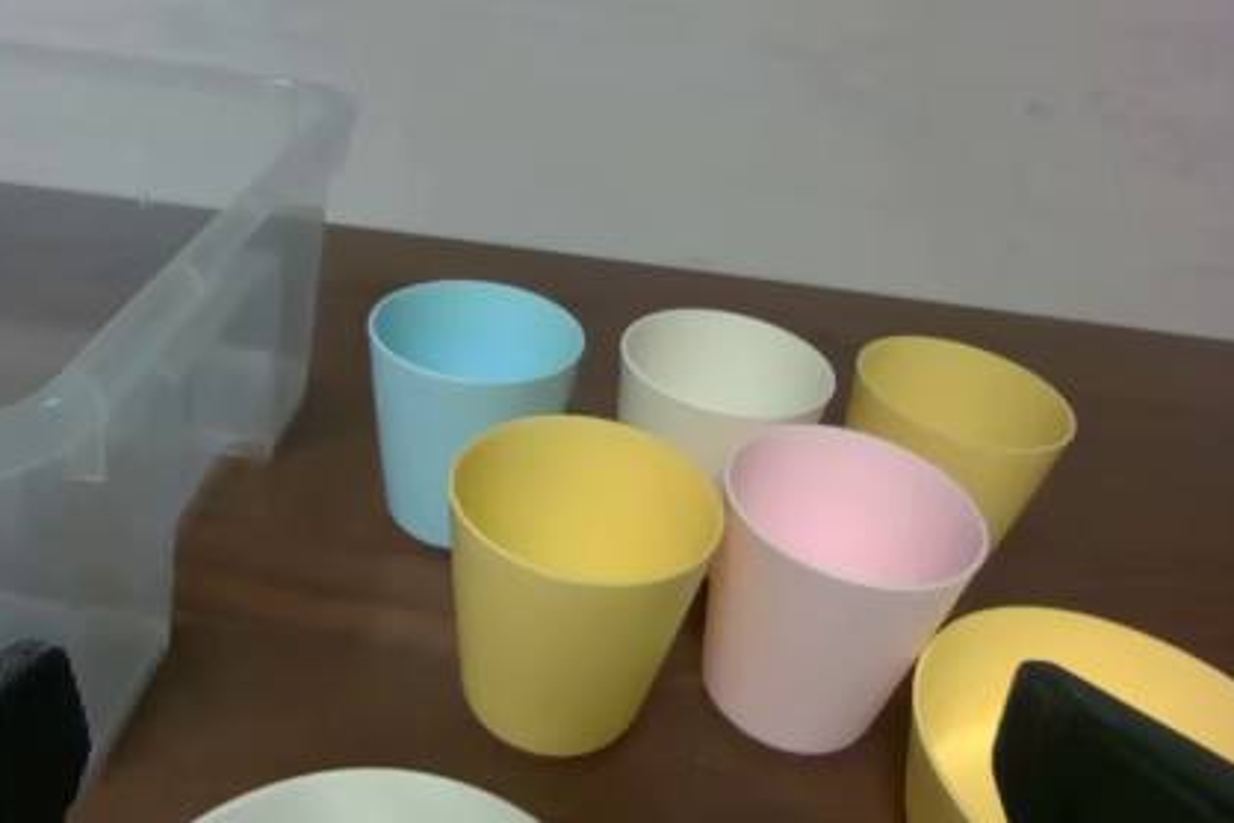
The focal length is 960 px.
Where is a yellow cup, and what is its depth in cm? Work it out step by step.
Pixel: (583, 502)
Opposite edges: (586, 417), (586, 750)
Size in pixels = 750 − 417 = 333 px
Real size ≈ 9.7 cm
Distance = focal length × real size ÷ size in pixels = 960 × 9.7 ÷ 333 = 28.0 cm
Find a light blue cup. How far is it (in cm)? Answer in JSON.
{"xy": [479, 343], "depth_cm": 36.7}
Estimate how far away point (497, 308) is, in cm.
36.6
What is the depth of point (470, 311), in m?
0.366
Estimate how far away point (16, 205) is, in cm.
42.5
